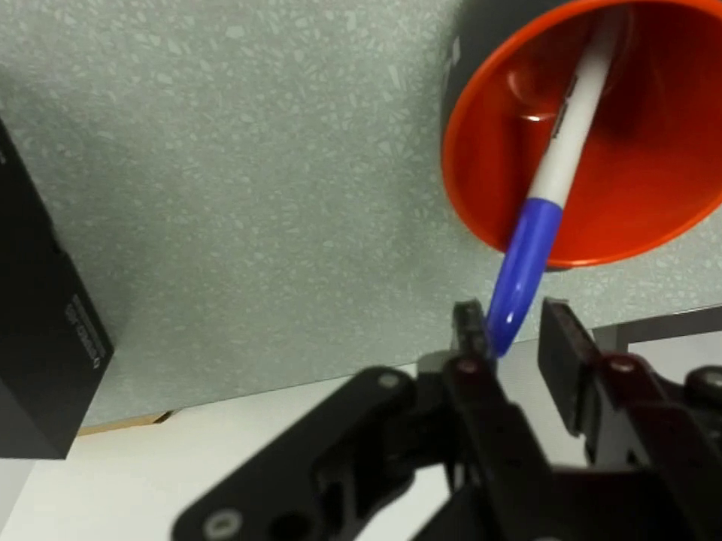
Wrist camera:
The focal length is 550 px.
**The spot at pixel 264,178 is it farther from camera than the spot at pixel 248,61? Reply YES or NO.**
YES

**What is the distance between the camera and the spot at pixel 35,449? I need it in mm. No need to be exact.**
About 316 millimeters

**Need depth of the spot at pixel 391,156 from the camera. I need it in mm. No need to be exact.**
About 259 millimeters

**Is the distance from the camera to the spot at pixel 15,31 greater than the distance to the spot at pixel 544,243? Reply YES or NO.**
YES

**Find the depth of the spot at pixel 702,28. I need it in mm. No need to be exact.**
About 144 millimeters

